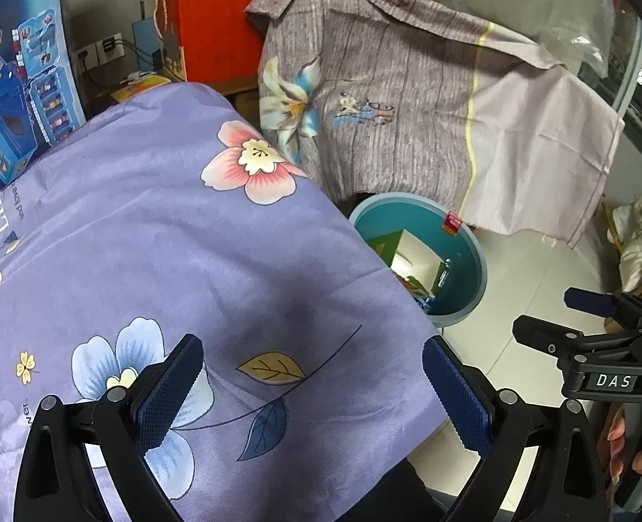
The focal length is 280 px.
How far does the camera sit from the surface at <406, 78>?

19.8 in

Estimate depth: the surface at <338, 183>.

20.3 in

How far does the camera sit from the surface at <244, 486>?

5.8 in

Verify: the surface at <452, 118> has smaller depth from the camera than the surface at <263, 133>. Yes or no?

Yes

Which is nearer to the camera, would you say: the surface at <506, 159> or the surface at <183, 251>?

The surface at <183, 251>

